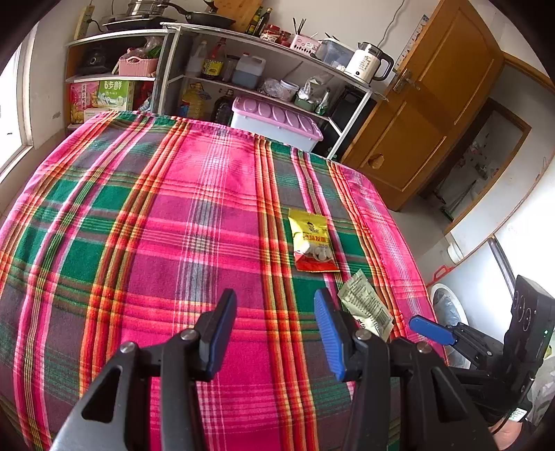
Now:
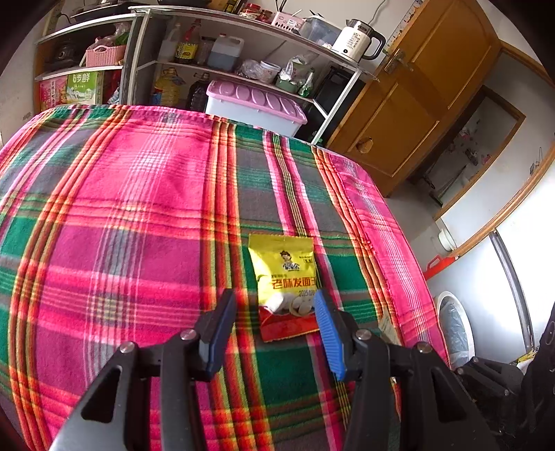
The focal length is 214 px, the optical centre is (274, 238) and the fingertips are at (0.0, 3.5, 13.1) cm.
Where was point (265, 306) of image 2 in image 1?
[298, 250]
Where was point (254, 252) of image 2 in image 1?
[291, 219]
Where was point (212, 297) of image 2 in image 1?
[266, 244]
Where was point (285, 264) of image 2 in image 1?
[310, 228]
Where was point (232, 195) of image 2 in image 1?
[273, 189]
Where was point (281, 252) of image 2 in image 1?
[307, 222]
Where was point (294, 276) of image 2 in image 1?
[315, 235]
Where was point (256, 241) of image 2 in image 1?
[292, 213]
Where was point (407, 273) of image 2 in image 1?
[399, 254]
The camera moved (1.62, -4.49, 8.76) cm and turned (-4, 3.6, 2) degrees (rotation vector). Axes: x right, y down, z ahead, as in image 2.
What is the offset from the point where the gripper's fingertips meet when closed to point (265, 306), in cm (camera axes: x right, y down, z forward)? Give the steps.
Same point in image 1: (298, 250)
Lens distortion: small
Without the rotation = (298, 250) rotated by (4, -3.6, -2) degrees = (285, 234)
Disparity in y = 234 − 306 = -72 px
Pixels from centre = 234 − 238 = -4 px
Depth = (focal length × move down − pixels from centre × move ahead) ÷ disparity = (214 × (-4.49) − (-4) × 8.76) ÷ (-72) = (-960.86 − (-35.04)) ÷ (-72) = -925.82 ÷ (-72) = 12.9 cm
Right of the camera = (x − centre x) × depth ÷ focal length = (265 − 274) × 12.9 ÷ 214 = -0.5 cm
Down from the camera = (y − centre y) × depth ÷ focal length = (306 − 238) × 12.9 ÷ 214 = 4.1 cm
Offset = (right, down, depth) − fingertips = (-0.5, 4.1, 12.9) − (0.0, 3.5, 13.1) = (-0.5, 0.6, -0.2) cm
Between the fingers? yes
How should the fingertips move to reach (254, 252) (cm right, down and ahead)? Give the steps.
Same point in image 1: (291, 219)
Lens distortion: small
Without the rotation = (291, 219) rotated by (4, -3.6, -2) degrees = (277, 204)
Disparity in y = 204 − 252 = -48 px
Pixels from centre = 204 − 238 = -34 px
Depth = (focal length × move down − pixels from centre × move ahead) ÷ disparity = (214 × (-4.49) − (-34) × 8.76) ÷ (-48) = (-960.86 − (-297.84)) ÷ (-48) = -663.02 ÷ (-48) = 13.8 cm
Right of the camera = (x − centre x) × depth ÷ focal length = (254 − 274) × 13.8 ÷ 214 = -1.3 cm
Down from the camera = (y − centre y) × depth ÷ focal length = (252 − 238) × 13.8 ÷ 214 = 0.9 cm
Offset = (right, down, depth) − fingertips = (-1.3, 0.9, 13.8) − (0.0, 3.5, 13.1) = (-1.3, -2.6, 0.7) cm
Between the fingers? no
